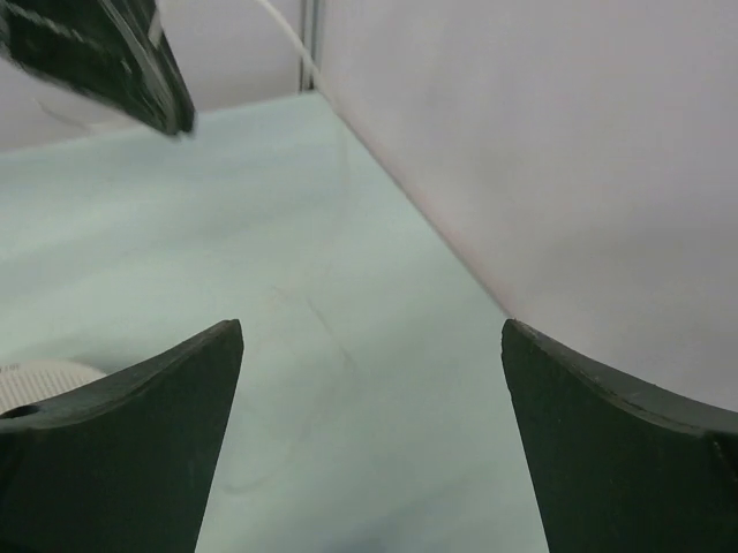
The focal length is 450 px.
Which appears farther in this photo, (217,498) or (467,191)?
(467,191)

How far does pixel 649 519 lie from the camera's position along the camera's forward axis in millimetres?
71

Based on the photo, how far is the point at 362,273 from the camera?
0.594 meters

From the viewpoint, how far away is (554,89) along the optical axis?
431 mm

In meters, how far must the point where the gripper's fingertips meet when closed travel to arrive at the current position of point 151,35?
0.154

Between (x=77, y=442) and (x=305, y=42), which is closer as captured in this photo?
(x=77, y=442)

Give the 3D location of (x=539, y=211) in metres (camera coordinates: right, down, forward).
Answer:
(0.182, -0.075, 0.498)

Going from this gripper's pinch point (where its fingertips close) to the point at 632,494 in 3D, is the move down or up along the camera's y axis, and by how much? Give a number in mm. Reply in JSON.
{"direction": "down", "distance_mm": 19}

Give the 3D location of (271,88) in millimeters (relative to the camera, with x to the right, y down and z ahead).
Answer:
(-191, -356, 833)

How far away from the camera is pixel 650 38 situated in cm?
34.7

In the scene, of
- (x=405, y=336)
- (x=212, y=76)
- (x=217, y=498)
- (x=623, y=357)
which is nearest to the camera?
(x=217, y=498)

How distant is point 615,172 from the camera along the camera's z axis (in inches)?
16.08

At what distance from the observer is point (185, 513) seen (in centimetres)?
10.5

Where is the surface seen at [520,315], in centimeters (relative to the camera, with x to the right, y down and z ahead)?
(18.8, 4.6, 57.9)

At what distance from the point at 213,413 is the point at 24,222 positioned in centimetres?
59.8

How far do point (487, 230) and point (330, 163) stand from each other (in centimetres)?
28.1

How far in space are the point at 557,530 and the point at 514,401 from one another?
3.9 centimetres

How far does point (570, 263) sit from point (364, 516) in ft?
1.093

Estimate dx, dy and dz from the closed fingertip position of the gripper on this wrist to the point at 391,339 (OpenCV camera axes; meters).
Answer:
(0.022, 0.055, 0.392)

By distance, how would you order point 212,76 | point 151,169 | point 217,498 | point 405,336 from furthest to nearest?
1. point 212,76
2. point 151,169
3. point 405,336
4. point 217,498

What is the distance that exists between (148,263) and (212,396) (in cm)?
49.3

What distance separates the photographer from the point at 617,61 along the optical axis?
1.225 feet

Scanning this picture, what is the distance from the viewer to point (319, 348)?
520mm

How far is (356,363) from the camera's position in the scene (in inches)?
20.30

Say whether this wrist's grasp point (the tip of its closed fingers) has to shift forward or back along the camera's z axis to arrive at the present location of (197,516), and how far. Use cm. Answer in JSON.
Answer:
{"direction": "back", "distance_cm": 3.7}

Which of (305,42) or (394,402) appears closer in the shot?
(394,402)

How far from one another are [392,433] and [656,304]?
0.940 feet
